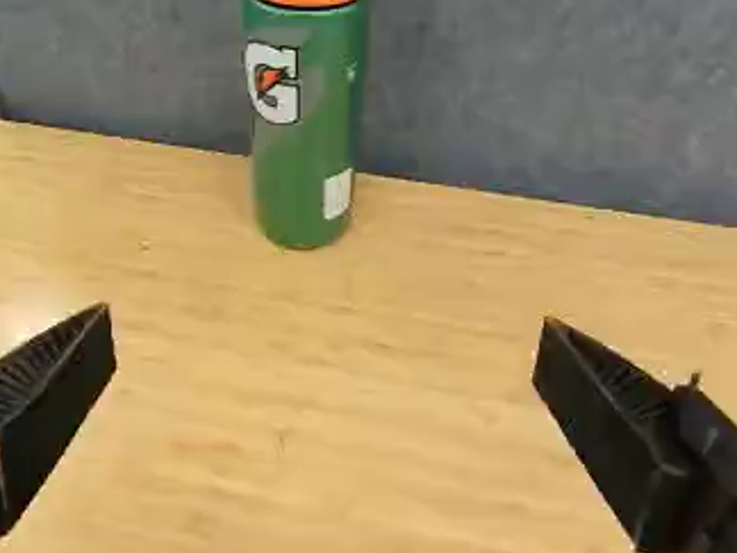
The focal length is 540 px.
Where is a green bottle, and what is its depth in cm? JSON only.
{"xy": [305, 119], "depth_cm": 32.8}
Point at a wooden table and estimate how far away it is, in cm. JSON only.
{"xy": [258, 479], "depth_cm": 28.4}
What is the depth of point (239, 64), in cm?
45.9
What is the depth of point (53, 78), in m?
0.505
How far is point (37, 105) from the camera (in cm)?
52.9
